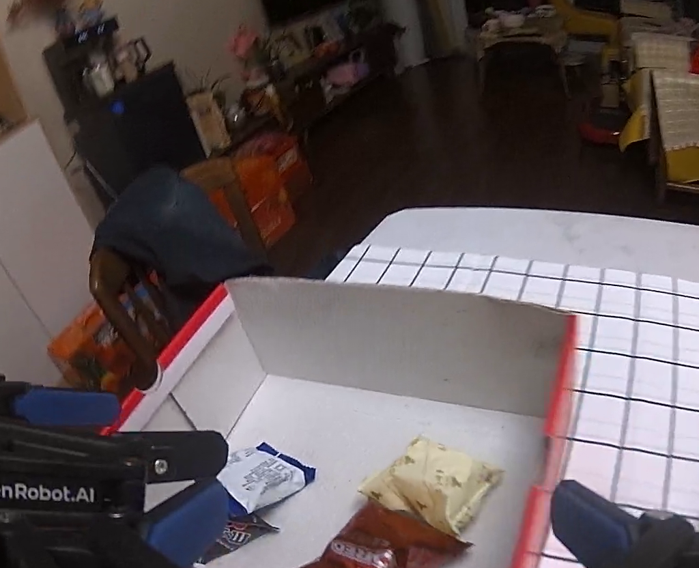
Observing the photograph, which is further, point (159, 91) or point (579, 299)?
point (159, 91)

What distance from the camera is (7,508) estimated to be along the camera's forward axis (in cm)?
10.5

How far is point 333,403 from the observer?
42.4cm

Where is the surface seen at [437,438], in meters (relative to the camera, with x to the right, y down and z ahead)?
(0.066, 0.116, 0.367)

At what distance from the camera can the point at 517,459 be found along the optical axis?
333mm

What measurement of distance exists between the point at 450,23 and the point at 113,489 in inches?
199.78

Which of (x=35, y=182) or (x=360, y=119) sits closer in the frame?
(x=35, y=182)

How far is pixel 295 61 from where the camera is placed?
11.217ft

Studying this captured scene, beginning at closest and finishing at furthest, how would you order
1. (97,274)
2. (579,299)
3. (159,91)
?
(579,299) < (97,274) < (159,91)

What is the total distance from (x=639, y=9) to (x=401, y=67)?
2251 millimetres

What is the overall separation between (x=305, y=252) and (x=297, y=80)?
1.553m

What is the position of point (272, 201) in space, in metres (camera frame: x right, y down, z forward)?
(-0.345, -0.371, 2.237)

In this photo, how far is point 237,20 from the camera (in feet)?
9.683

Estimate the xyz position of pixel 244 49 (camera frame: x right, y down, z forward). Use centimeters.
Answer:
(-68.5, -152.2, 298.4)

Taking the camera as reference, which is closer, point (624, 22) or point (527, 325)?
point (527, 325)

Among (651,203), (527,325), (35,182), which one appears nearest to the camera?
(527,325)

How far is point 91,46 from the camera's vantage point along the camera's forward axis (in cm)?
196.4

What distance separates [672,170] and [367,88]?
116.07 inches

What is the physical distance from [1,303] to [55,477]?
183.7 centimetres

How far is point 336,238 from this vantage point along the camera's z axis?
2171 millimetres

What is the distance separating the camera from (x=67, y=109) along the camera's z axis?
2.020 m

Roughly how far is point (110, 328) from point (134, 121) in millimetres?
907

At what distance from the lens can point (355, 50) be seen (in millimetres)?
3746
